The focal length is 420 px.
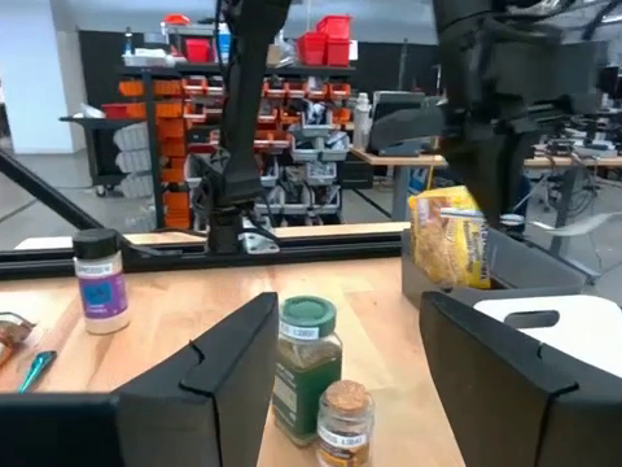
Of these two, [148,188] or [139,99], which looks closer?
[139,99]

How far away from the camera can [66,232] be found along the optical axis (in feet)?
9.893

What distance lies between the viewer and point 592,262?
2.829 m

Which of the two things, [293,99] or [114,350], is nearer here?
[114,350]

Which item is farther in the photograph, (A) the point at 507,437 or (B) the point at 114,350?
(B) the point at 114,350

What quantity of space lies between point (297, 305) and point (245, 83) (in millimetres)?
342

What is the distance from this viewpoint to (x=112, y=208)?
334.0cm

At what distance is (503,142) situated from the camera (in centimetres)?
31.8

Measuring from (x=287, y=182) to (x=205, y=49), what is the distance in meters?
0.791

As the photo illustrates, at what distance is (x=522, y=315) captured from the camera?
390 millimetres

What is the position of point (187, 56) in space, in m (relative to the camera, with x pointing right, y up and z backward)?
(-0.649, 0.926, -2.189)

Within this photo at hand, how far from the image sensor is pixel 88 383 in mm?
387

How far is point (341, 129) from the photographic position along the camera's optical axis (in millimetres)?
2291

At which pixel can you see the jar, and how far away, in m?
(306, 357), 0.299 m

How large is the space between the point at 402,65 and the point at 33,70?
410.6 centimetres

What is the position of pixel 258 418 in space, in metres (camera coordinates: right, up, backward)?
(-0.010, -0.037, -0.083)

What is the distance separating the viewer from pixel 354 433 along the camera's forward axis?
284 mm

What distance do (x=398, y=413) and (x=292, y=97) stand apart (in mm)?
2003
